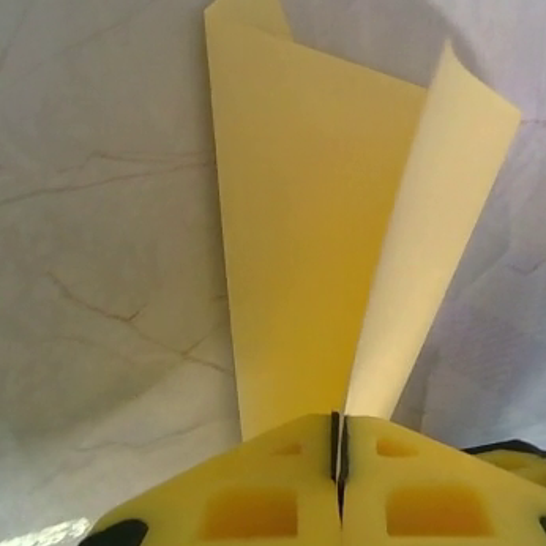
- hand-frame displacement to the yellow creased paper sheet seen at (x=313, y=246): left: 0 centimetres, up: 2 centimetres and forward: 3 centimetres
